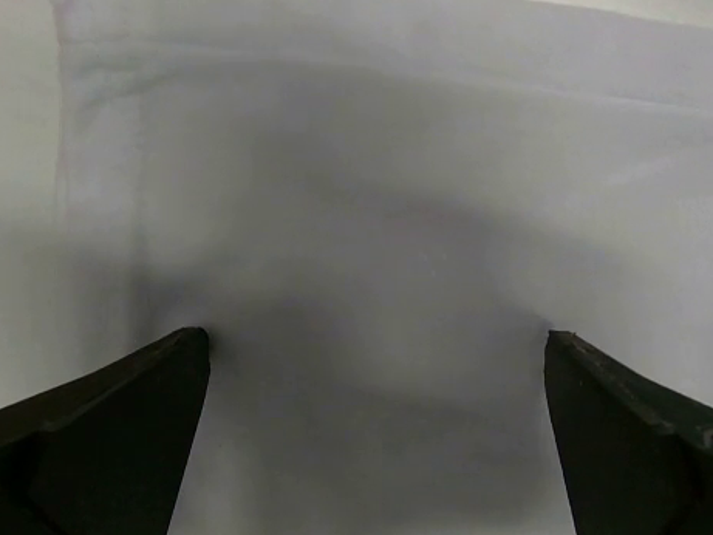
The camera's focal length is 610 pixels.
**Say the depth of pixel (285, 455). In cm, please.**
about 16 centimetres

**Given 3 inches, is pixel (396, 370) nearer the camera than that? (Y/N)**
N

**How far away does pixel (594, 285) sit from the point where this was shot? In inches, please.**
about 6 inches

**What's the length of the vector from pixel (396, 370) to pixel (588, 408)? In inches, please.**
about 2 inches

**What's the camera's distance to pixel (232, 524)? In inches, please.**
about 7 inches

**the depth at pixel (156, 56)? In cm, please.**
about 14 centimetres

